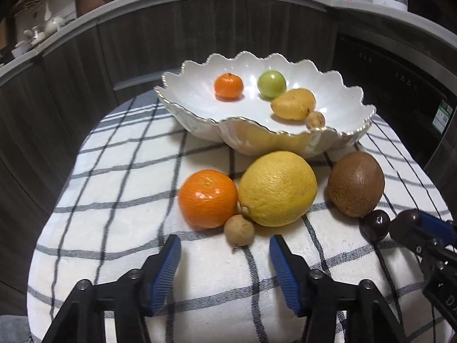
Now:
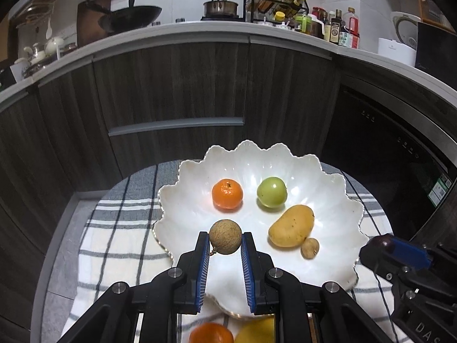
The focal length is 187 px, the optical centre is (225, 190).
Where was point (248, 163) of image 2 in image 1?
[247, 65]
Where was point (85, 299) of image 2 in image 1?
[75, 187]
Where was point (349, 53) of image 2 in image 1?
[343, 4]
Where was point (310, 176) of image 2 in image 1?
[308, 77]
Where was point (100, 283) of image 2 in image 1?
[94, 168]
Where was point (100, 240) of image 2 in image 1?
[101, 138]
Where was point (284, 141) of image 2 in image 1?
hidden
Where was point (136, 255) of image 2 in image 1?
[136, 139]
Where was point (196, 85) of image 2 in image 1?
[198, 35]
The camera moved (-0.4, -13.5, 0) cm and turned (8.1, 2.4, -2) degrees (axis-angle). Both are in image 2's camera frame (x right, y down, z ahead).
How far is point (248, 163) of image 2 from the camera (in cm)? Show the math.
Same point in image 1: (247, 65)
Lens distortion: too large to triangulate
Depth ≈ 32.9 cm
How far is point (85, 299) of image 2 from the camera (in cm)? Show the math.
Same point in image 1: (75, 187)
Lens distortion: too large to triangulate
Depth ≈ 17.0 cm
